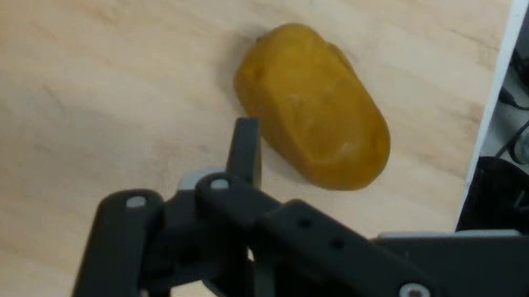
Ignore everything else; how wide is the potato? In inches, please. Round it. around 2 inches
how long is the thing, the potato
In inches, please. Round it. around 4 inches
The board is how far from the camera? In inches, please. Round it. around 14 inches
